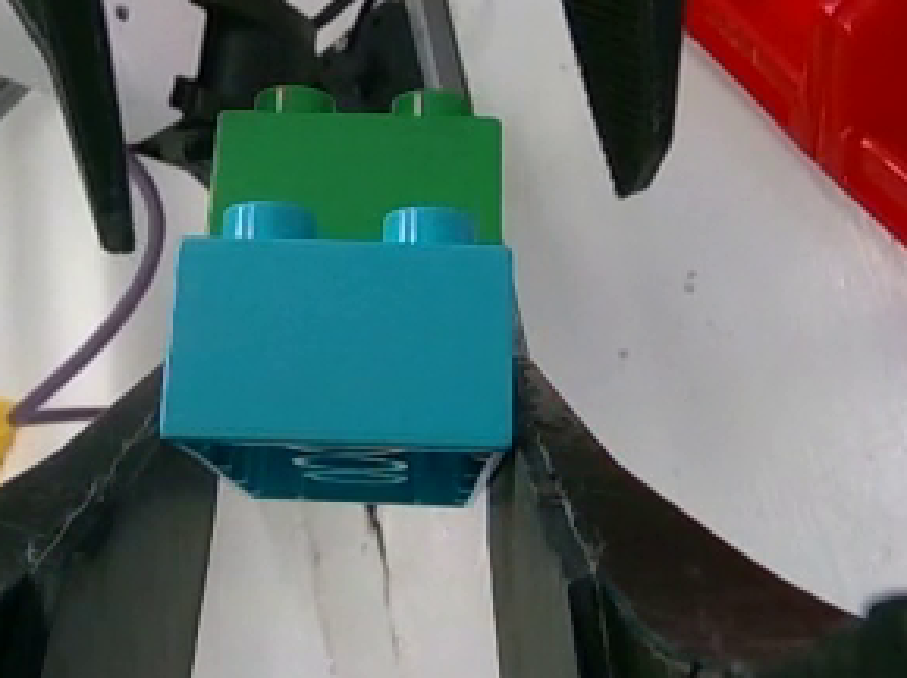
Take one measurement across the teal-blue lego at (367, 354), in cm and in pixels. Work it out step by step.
Actual size ≈ 3.1 cm
Edges: (170, 347), (512, 360)
Size in the image = √((512 − 170)² + (360 − 347)²) = 342 px
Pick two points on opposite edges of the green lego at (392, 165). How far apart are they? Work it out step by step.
Actual size ≈ 3.1 cm
Edges: (216, 161), (501, 168)
Size in the image = √((501 − 216)² + (168 − 161)²) = 285 px
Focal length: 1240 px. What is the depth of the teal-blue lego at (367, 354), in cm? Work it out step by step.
Distance from the camera = focal length × actual size ÷ size in the image = 1240 × 3.1 ÷ 342 = 11.2 cm
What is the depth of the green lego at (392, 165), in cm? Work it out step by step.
Distance from the camera = focal length × actual size ÷ size in the image = 1240 × 3.1 ÷ 285 = 13.5 cm
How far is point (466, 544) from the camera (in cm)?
52.4
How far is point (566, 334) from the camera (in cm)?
52.3
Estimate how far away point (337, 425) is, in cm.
11.0
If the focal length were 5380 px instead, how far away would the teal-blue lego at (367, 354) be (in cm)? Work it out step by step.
Distance from the camera = focal length × actual size ÷ size in the image = 5380 × 3.1 ÷ 342 = 48.8 cm
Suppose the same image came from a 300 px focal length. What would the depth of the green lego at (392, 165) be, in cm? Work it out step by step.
Distance from the camera = focal length × actual size ÷ size in the image = 300 × 3.1 ÷ 285 = 3.3 cm
